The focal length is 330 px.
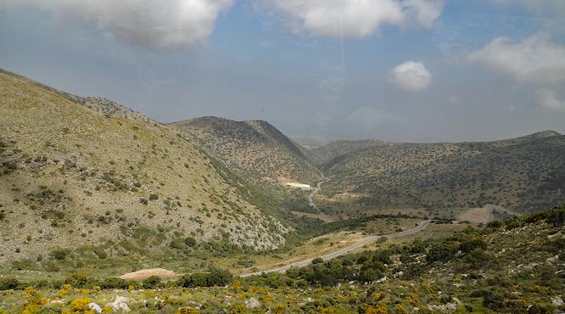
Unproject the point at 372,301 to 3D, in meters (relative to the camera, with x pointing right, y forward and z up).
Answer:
(6.00, 22.14, -9.70)

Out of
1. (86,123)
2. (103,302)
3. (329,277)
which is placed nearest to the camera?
(103,302)

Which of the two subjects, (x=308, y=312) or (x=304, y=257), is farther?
(x=304, y=257)

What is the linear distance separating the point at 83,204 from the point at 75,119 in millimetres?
25095

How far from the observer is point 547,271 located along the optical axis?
23219 mm

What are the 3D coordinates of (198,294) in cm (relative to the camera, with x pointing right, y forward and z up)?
(-614, 2427, -1007)

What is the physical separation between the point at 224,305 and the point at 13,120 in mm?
60688

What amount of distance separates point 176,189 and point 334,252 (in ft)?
115

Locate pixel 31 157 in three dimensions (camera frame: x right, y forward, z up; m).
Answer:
(-41.23, 54.31, -0.07)

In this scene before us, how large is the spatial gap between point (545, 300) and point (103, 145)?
7117 centimetres

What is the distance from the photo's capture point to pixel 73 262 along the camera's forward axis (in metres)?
42.4

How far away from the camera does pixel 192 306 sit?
802 inches

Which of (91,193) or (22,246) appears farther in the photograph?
(91,193)

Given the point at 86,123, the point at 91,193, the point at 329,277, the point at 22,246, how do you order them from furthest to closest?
the point at 86,123
the point at 91,193
the point at 22,246
the point at 329,277

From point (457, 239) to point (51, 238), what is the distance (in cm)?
5152

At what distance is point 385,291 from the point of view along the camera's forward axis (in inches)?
975

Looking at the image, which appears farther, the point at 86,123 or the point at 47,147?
the point at 86,123

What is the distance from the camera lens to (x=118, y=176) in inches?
2414

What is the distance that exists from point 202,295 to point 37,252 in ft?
102

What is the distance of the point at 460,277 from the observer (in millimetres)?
26516

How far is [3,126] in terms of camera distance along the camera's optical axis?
57344 mm

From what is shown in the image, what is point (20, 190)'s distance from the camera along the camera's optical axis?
4919 cm

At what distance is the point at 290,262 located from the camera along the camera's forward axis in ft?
168
